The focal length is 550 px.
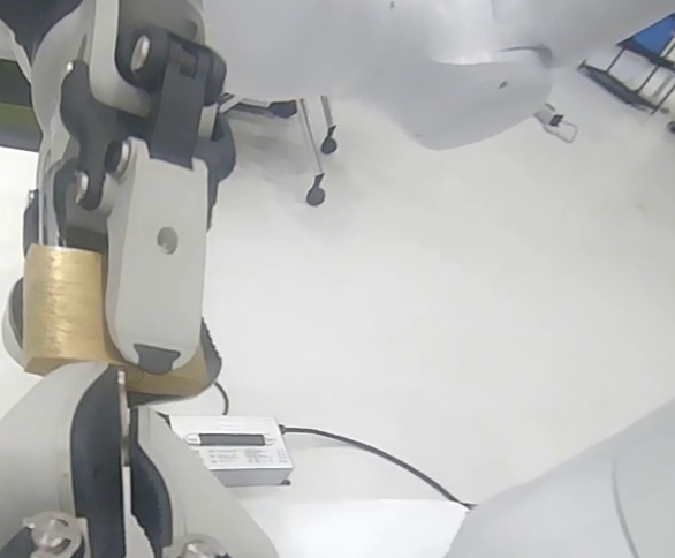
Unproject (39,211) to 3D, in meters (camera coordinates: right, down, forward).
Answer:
(-0.087, -0.024, 0.159)

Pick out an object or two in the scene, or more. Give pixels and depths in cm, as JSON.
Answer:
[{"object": "key", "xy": [123, 428], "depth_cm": 11.1}, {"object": "lock", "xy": [61, 319], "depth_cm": 11.6}]

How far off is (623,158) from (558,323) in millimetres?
2367

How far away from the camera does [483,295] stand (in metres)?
2.16

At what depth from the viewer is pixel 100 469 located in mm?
98

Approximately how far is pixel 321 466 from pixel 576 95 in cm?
440.4

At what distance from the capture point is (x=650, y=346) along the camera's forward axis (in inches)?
95.56

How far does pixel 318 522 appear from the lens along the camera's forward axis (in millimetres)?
696

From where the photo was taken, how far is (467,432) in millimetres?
1559

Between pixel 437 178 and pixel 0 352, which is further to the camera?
pixel 437 178

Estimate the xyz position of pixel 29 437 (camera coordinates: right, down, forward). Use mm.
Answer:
(-55, 27, 89)

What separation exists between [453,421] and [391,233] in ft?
2.83

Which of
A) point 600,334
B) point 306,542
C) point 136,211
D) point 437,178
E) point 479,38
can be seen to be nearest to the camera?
point 136,211

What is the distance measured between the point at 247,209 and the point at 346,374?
721 mm

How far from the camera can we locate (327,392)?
4.664 feet

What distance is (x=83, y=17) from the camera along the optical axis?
165 millimetres

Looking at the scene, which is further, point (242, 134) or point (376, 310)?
point (242, 134)

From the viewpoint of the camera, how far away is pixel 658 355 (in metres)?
2.40
